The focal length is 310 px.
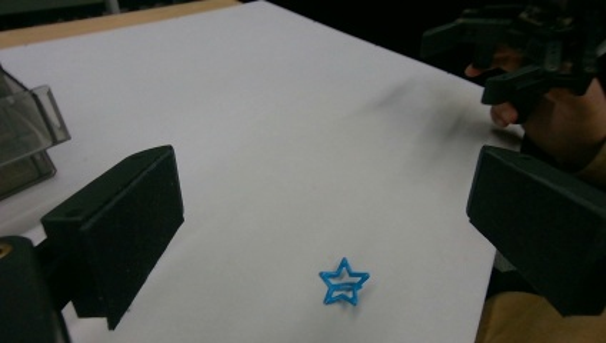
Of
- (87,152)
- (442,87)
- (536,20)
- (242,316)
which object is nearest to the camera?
(242,316)

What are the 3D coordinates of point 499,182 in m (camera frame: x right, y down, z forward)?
(0.052, 0.003, 0.081)

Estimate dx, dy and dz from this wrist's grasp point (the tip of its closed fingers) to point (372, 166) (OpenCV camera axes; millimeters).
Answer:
(54, -7, 178)

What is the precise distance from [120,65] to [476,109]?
17.43 inches

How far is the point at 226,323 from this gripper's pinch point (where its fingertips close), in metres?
0.11

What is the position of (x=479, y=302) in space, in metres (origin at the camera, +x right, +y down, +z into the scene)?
(0.116, 0.086, 0.202)

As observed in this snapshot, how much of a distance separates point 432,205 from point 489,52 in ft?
0.57

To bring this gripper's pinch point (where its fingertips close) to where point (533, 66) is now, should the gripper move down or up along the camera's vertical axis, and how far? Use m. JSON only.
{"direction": "up", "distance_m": 0.086}

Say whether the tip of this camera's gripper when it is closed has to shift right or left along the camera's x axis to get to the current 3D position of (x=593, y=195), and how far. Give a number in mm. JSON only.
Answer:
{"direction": "right", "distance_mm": 52}

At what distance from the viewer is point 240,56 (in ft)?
1.37

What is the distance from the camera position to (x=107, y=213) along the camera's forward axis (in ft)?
0.20

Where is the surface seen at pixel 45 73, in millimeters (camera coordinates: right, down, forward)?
(-267, -101, 318)

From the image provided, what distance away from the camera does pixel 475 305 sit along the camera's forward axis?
201 millimetres

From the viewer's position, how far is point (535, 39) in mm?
270

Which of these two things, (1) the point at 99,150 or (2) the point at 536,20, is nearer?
(1) the point at 99,150

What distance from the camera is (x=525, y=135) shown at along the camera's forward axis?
1.205 ft

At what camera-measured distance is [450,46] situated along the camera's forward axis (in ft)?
1.03

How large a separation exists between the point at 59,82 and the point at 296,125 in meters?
0.24

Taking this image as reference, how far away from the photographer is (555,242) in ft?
0.22

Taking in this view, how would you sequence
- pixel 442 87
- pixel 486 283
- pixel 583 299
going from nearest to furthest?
1. pixel 583 299
2. pixel 486 283
3. pixel 442 87

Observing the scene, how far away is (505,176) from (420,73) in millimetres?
429

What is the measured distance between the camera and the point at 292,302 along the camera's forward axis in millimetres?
184

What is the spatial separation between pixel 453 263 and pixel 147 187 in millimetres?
217

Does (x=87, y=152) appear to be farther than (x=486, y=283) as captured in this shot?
Yes

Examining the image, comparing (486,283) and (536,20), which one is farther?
(536,20)

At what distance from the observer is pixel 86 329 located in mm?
158

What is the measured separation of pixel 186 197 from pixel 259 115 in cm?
12.9
